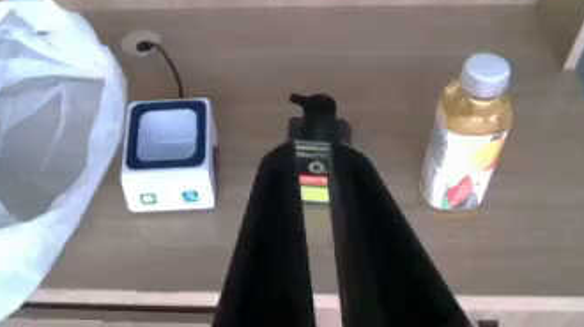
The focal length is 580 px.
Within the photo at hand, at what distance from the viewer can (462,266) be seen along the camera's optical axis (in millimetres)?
586

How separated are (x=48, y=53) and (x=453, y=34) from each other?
1.720 feet

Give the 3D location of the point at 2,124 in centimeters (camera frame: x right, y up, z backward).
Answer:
(-36.3, 4.9, -70.2)

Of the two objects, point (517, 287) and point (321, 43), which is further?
point (321, 43)

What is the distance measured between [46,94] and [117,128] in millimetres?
175

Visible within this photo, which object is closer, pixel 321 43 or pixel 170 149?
pixel 170 149

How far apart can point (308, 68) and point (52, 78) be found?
32.6cm

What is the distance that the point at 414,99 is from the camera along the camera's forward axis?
2.387ft

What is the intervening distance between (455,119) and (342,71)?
0.893 ft

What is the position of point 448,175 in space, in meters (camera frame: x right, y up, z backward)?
(0.148, -0.012, -0.560)

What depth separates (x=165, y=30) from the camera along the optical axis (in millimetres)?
816

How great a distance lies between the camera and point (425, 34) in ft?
2.635

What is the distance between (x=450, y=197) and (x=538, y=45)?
1.058 ft

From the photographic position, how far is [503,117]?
0.507 meters

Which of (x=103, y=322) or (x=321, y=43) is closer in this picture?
(x=103, y=322)

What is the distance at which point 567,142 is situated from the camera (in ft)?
2.243

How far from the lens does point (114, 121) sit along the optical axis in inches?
24.02

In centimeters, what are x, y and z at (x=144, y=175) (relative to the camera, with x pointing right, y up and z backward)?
(-15.2, -1.2, -57.9)

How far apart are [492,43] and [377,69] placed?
0.534 ft

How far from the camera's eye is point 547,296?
0.568m

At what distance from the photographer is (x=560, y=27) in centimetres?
75.9
